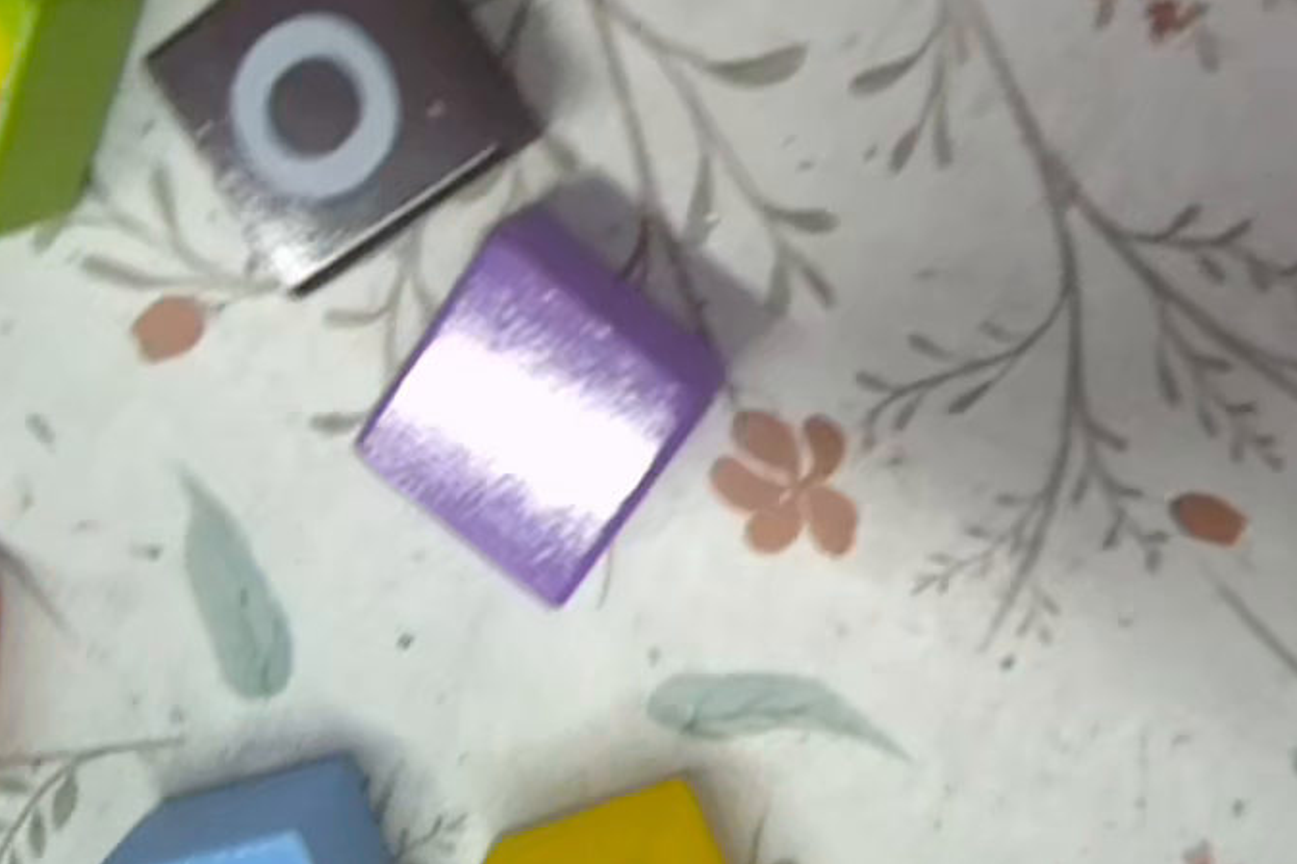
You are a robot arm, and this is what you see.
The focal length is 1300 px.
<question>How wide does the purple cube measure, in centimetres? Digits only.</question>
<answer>2.9</answer>
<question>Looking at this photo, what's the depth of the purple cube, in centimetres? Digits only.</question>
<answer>14.2</answer>
